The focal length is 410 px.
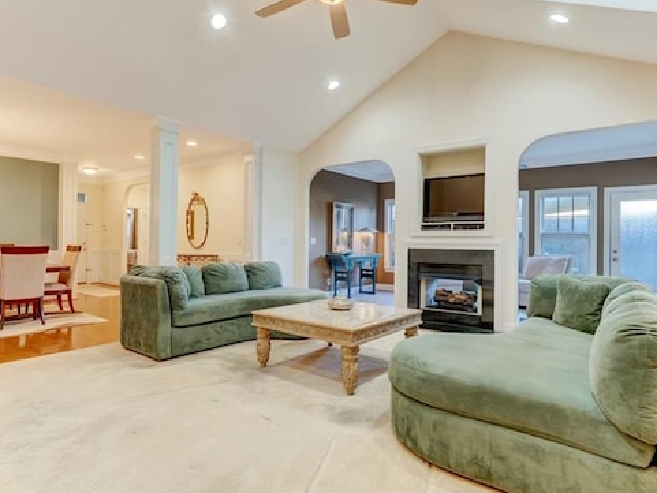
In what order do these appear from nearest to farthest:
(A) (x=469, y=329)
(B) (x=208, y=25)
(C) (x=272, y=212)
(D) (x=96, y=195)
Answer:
(B) (x=208, y=25)
(A) (x=469, y=329)
(C) (x=272, y=212)
(D) (x=96, y=195)

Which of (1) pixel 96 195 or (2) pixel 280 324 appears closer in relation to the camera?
(2) pixel 280 324

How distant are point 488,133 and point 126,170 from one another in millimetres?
7269

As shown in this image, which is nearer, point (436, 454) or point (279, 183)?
point (436, 454)

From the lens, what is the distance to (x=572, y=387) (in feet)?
6.12

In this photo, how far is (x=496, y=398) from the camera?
186 cm

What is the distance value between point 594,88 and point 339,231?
515 centimetres

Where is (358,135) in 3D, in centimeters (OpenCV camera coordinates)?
(46, -174, 638)

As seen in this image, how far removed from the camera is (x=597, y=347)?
1919 mm

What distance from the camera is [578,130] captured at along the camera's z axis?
15.0 ft

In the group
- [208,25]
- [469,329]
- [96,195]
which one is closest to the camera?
[208,25]

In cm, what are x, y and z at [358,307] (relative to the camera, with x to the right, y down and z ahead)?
(28, 58, 385)

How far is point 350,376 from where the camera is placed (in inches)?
117

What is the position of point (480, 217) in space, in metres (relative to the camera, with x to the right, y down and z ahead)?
(1.97, -0.38, 5.37)

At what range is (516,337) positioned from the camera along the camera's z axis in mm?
2716

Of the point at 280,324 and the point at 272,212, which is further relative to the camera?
the point at 272,212

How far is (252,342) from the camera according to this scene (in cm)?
443

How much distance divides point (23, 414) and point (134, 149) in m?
5.17

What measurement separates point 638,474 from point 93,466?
7.85ft

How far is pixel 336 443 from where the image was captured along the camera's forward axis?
7.50 ft

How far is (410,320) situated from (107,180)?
887 centimetres

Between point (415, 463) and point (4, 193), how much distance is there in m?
7.83

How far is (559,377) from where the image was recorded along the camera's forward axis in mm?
1978
